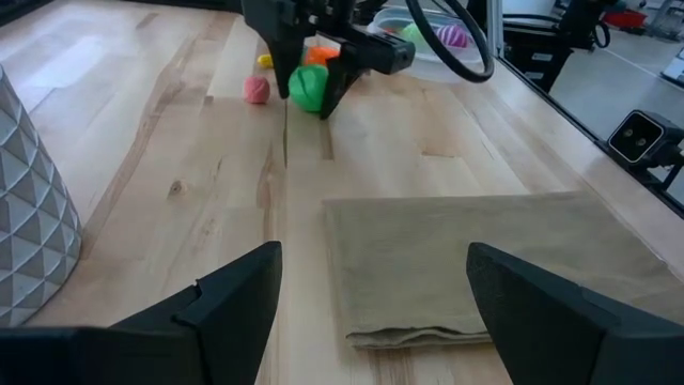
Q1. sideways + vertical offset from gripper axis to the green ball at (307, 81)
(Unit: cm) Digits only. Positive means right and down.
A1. [-4.9, -4.4]

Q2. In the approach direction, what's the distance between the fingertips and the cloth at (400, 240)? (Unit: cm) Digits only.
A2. 12.5

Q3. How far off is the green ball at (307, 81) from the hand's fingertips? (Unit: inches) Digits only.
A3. 10.8

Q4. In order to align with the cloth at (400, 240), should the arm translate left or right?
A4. right

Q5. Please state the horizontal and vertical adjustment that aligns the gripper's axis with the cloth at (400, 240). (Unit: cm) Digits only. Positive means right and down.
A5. [2.9, 5.9]

